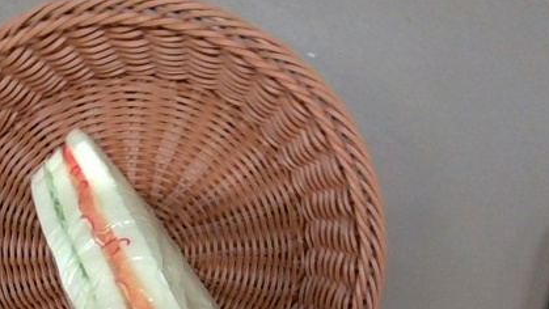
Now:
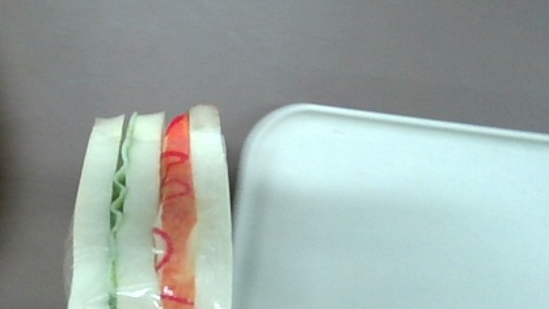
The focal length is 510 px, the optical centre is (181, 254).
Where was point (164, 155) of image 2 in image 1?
out of view
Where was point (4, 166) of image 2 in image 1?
hidden
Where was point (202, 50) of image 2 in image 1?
[539, 161]
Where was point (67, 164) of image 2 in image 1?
[408, 261]
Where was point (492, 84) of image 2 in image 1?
out of view
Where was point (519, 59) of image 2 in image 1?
out of view
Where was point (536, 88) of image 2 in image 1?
out of view
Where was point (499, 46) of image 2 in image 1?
out of view
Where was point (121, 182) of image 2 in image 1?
out of view
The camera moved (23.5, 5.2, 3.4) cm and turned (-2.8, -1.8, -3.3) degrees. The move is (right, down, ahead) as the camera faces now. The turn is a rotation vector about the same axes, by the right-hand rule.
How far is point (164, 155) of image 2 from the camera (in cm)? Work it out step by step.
Match in image 1: out of view, so can't triangulate
Depth ≈ 17.5 cm
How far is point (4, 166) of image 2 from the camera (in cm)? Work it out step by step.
Match in image 1: hidden, so can't triangulate
Depth ≈ 31.0 cm
